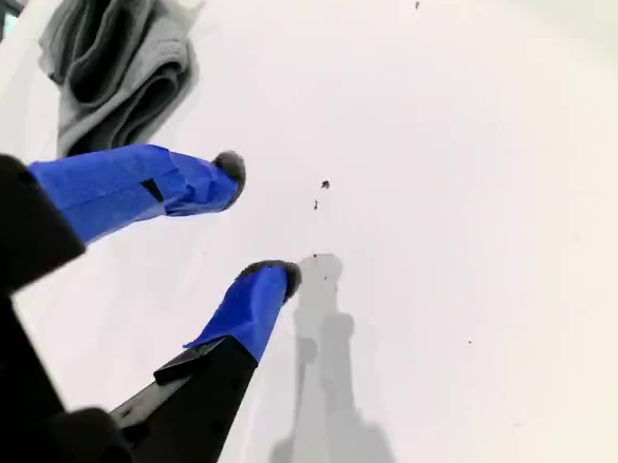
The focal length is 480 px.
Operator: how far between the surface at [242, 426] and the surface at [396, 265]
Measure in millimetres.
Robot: Roughly 75 millimetres.
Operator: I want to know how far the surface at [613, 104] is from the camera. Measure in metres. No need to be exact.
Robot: That's 0.12 metres.
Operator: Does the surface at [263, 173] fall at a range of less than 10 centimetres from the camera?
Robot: No.
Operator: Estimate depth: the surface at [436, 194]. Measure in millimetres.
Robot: That's 143 millimetres.
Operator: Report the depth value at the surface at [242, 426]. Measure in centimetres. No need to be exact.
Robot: 16 centimetres from the camera.
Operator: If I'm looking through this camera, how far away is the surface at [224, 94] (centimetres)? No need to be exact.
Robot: I'd say 23 centimetres.
